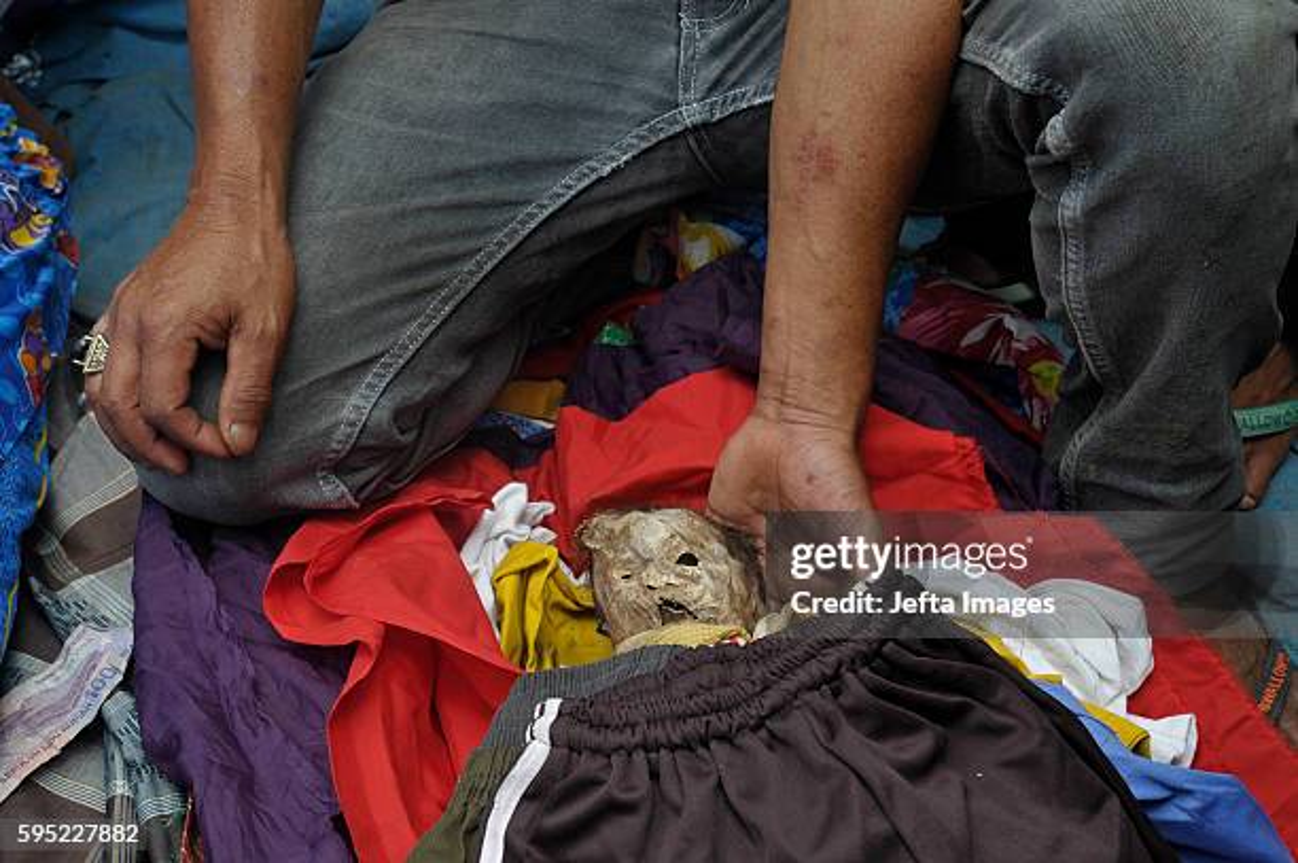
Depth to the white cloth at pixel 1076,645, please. Around 1074mm
